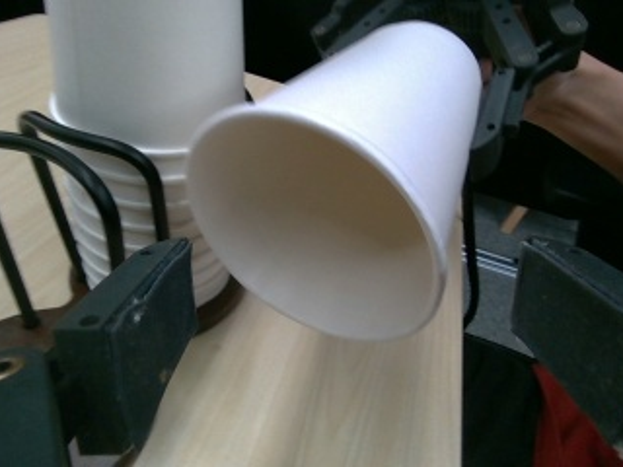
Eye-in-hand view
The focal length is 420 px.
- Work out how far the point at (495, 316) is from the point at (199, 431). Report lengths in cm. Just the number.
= 117.6
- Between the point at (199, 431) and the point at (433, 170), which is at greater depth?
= point at (199, 431)
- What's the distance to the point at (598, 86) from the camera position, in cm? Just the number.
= 27.0
